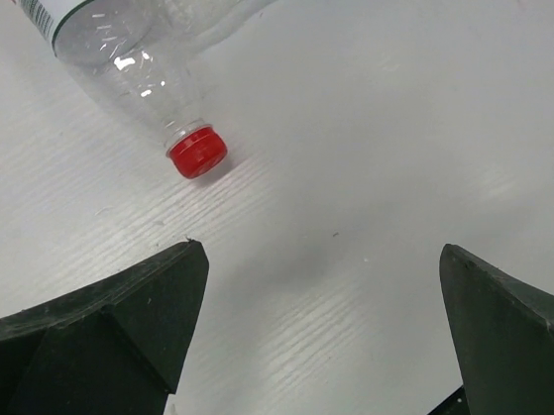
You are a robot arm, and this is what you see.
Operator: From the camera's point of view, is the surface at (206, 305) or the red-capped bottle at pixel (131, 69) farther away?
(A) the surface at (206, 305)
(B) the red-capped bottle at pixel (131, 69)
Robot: (A) the surface at (206, 305)
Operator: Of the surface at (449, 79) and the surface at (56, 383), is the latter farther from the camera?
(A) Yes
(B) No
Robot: (B) No
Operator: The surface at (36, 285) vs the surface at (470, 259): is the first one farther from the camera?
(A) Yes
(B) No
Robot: (A) Yes
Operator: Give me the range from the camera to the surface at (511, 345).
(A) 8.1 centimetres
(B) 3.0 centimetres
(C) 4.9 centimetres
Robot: (A) 8.1 centimetres
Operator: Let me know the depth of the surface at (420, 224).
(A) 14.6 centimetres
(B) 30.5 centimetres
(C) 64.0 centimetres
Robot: (B) 30.5 centimetres
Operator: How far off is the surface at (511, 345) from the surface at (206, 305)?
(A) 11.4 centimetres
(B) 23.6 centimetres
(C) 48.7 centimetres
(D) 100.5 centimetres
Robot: (B) 23.6 centimetres
